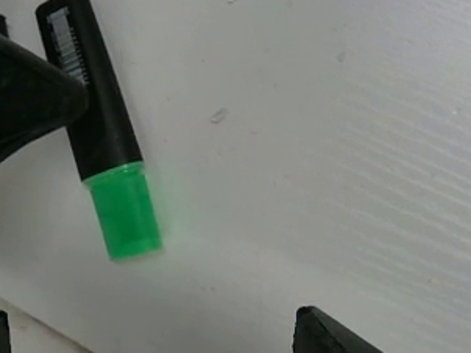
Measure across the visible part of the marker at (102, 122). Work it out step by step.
True size ≈ 2.5 cm
Opposite edges: (69, 134), (127, 115)
Size in the image = √((127 − 69)² + (134 − 115)²) = 61 px
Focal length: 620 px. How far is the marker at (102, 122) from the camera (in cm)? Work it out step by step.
Depth = focal length × true size / size in the image = 620 × 2.5 / 61 = 25.4 cm
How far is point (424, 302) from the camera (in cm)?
22.3
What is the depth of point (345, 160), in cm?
22.5
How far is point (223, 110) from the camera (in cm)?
23.8
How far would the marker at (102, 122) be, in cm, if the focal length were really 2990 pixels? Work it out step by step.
Depth = focal length × true size / size in the image = 2990 × 2.5 / 61 = 122.5 cm
